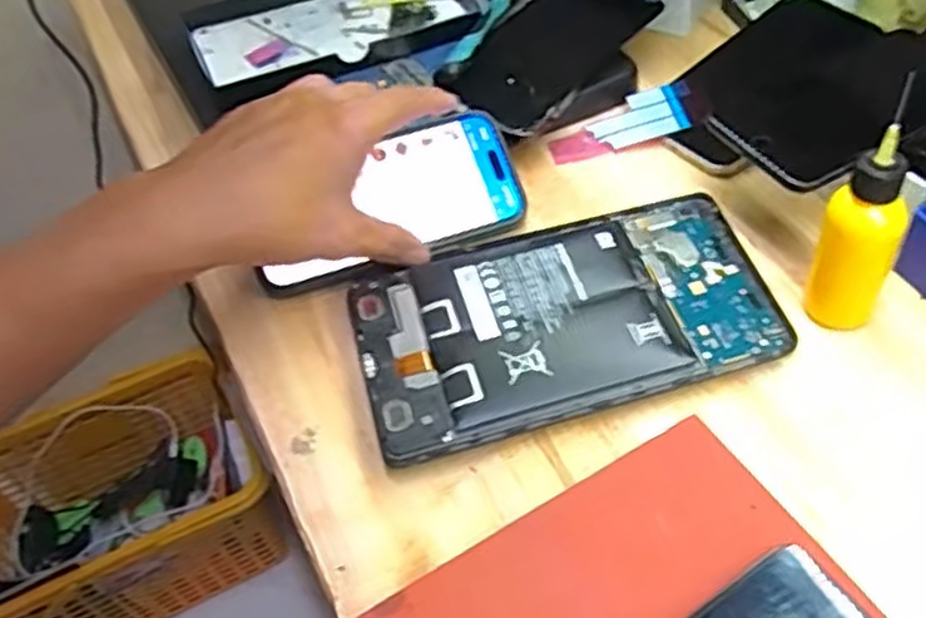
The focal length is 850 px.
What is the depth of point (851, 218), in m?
0.373
